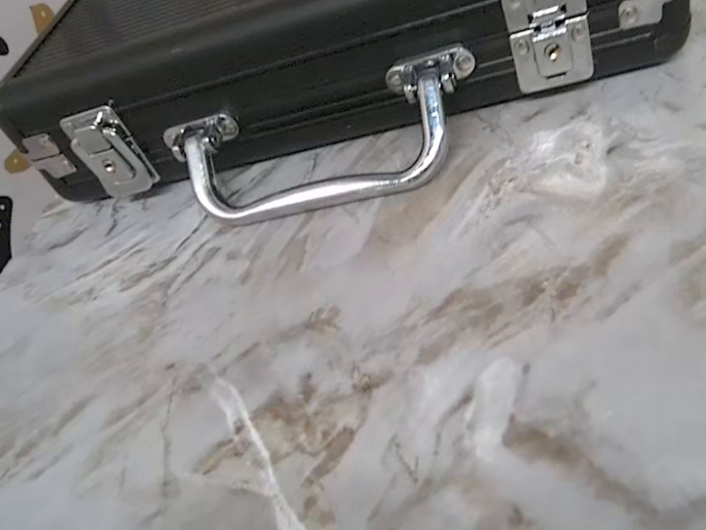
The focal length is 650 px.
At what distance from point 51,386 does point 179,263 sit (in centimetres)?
6.3

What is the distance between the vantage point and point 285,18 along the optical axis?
0.821ft

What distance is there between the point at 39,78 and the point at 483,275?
20.9cm

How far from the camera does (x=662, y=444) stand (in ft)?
0.51

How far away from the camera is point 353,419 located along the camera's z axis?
0.20 metres

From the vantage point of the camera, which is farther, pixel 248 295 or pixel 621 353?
pixel 248 295

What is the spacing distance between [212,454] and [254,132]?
133 millimetres

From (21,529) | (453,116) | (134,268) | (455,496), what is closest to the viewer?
(455,496)

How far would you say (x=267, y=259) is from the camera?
25.9cm

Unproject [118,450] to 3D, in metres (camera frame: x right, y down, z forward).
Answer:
(-0.076, 0.057, 0.227)

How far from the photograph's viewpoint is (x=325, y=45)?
252 mm

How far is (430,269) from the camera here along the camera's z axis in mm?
222

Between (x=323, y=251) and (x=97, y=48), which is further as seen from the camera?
(x=97, y=48)

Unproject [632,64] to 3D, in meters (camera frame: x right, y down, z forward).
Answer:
(0.107, -0.072, 0.239)

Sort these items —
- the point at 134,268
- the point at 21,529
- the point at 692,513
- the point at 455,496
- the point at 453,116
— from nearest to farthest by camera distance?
the point at 692,513, the point at 455,496, the point at 21,529, the point at 453,116, the point at 134,268

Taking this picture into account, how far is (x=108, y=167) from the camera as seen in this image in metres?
0.30

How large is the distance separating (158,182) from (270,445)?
0.17 m

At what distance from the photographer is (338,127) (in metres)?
0.28

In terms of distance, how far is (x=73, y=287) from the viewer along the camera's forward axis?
300 millimetres

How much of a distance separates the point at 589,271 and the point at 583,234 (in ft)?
0.05

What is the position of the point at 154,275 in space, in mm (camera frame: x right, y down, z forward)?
(-81, 4, 282)

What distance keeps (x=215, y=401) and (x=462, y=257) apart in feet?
0.30

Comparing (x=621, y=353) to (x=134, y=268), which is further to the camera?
(x=134, y=268)
